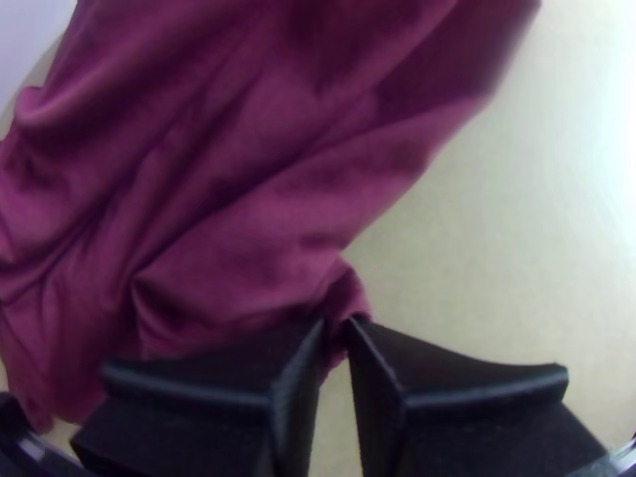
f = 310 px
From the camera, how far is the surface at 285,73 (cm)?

roughly 11 cm

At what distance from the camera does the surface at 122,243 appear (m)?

roughly 0.11 m

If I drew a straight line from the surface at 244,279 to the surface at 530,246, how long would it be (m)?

roughly 0.12 m

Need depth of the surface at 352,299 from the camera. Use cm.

roughly 11 cm

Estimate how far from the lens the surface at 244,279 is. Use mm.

roughly 105 mm

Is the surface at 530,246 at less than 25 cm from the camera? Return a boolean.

true

